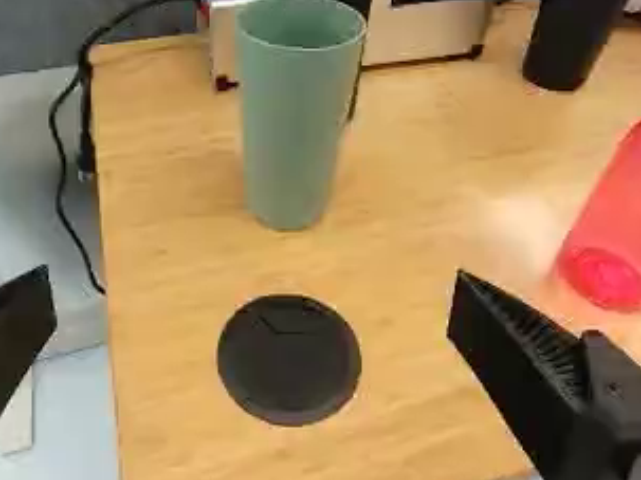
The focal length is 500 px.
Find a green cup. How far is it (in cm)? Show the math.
Pixel: (322, 77)
Opposite edges: (242, 113), (348, 113)
Size in pixels = 348 - 242 = 106 px
Physical size ≈ 7.4 cm
Distance = focal length * physical size / size in pixels = 500 * 7.4 / 106 = 34.9 cm
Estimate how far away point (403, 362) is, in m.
0.33
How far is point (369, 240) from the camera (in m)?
0.41
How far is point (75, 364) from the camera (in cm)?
101.1
